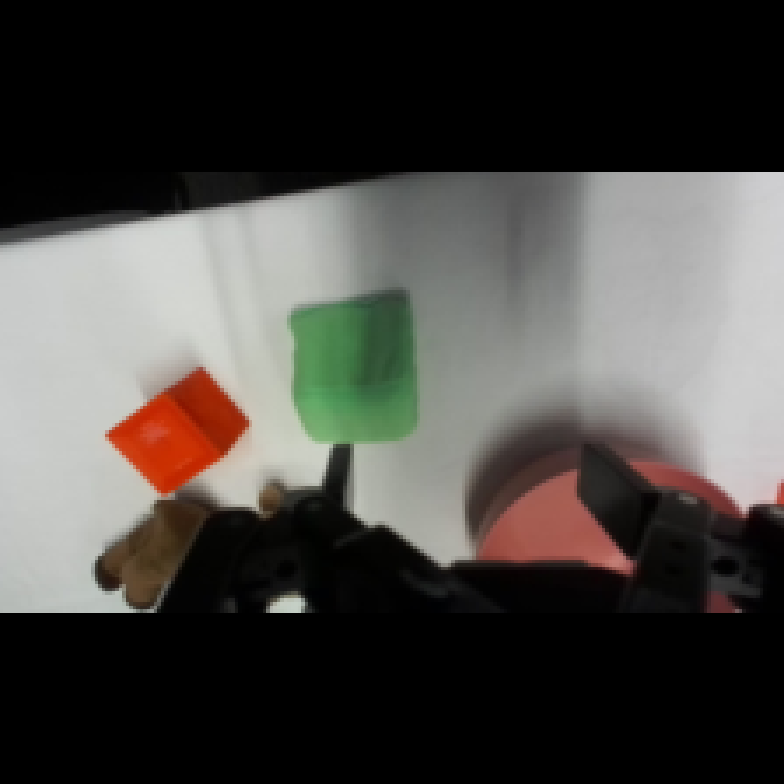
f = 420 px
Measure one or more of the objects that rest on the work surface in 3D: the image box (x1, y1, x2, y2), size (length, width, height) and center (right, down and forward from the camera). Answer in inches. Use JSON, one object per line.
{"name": "green cloth block", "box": [290, 294, 416, 444], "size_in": [3.6, 3.0, 1.8], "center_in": [-0.8, -0.4, 10.9]}
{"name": "orange cube", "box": [108, 371, 248, 494], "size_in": [2.4, 2.1, 2.0], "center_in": [-5.6, 1.0, 11.6]}

